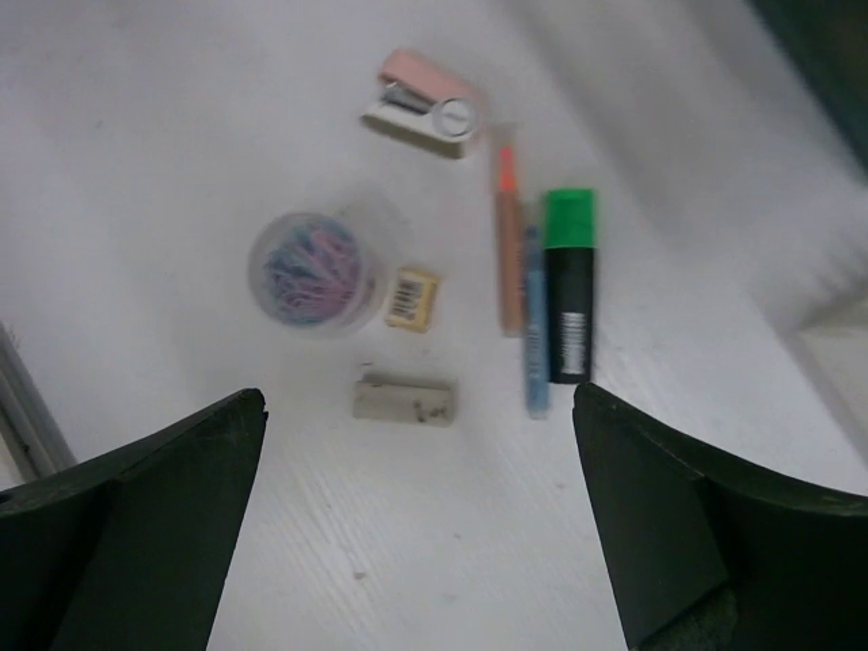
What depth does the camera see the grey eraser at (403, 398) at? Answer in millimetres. Around 293mm
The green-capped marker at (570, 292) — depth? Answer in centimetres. Around 28.4cm
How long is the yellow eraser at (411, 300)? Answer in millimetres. Around 32mm
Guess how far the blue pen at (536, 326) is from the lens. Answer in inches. Around 11.4in
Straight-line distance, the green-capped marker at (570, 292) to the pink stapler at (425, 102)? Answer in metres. Around 0.128m
